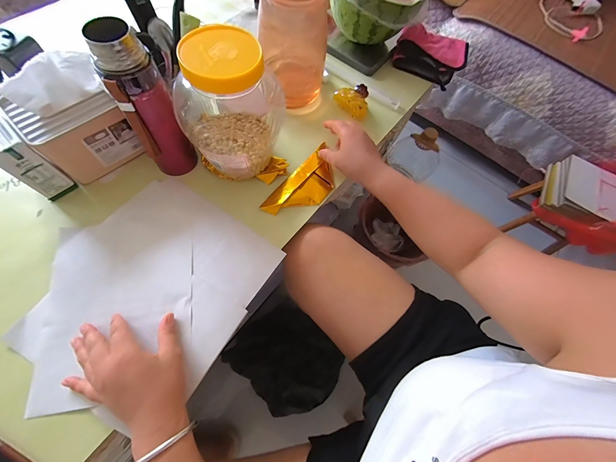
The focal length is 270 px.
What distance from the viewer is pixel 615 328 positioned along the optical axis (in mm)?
195

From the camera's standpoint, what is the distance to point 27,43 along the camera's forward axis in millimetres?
388

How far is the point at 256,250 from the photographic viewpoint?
0.423 meters

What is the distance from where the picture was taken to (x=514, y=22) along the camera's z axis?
2.936 ft

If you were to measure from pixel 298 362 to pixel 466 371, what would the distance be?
0.425m

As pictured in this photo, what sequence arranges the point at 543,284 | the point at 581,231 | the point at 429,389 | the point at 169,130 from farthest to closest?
the point at 581,231 > the point at 169,130 > the point at 429,389 > the point at 543,284

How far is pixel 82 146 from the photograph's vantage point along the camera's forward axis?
0.392m

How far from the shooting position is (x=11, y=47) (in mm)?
380

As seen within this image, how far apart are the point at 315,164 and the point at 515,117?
0.837 metres

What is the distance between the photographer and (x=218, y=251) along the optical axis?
414 millimetres

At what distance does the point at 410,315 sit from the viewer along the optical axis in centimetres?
43.2

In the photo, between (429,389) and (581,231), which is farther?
(581,231)

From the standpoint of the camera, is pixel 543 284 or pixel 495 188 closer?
pixel 543 284

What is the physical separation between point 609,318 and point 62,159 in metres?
0.636

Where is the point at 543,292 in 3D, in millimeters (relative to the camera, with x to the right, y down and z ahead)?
(231, 60, 263)

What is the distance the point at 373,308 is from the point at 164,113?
0.419m

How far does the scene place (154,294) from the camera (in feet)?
1.244

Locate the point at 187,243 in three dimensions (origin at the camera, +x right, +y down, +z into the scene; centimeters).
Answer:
(-18.4, 1.9, 41.1)

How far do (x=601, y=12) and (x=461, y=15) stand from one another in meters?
0.512

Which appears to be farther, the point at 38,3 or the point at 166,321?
the point at 38,3

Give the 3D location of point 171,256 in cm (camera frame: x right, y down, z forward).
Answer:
(-20.5, 3.8, 40.1)

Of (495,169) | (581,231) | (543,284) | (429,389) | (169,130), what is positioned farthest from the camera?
(495,169)

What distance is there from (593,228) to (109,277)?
117.1cm
